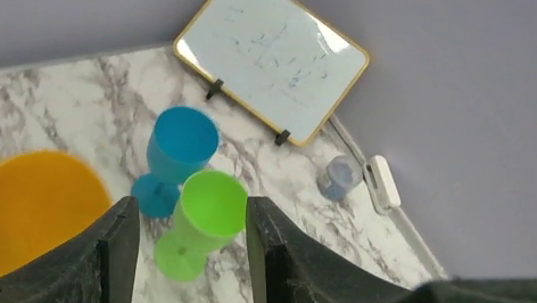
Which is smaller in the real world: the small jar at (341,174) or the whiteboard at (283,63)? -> small jar
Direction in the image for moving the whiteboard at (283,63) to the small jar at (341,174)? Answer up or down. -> down
